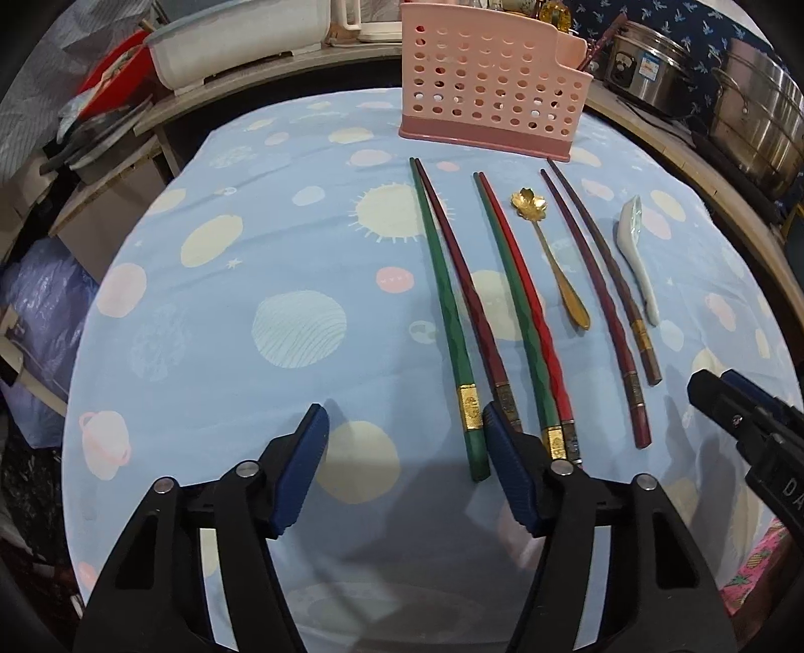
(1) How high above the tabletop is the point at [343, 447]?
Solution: Its height is 0.0 cm.
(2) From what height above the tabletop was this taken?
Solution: It's 12.4 cm up.
